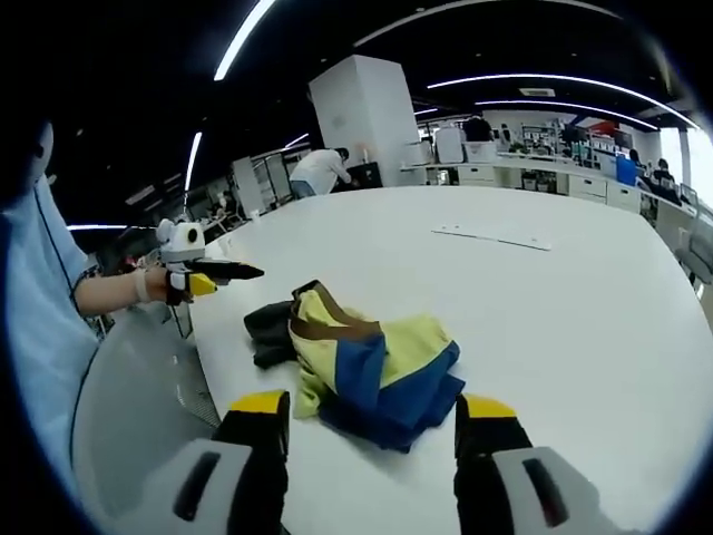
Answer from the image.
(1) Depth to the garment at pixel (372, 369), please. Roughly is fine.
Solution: 0.19m.
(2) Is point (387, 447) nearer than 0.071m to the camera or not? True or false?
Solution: False.
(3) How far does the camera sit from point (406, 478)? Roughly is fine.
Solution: 0.14m.
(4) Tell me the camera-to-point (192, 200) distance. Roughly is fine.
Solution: 4.35m.
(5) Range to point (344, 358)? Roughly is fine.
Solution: 0.20m.
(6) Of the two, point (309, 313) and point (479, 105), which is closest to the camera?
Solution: Point (309, 313).
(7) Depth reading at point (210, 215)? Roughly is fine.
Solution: 4.75m.
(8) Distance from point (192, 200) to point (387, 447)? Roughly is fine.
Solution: 6.50m.
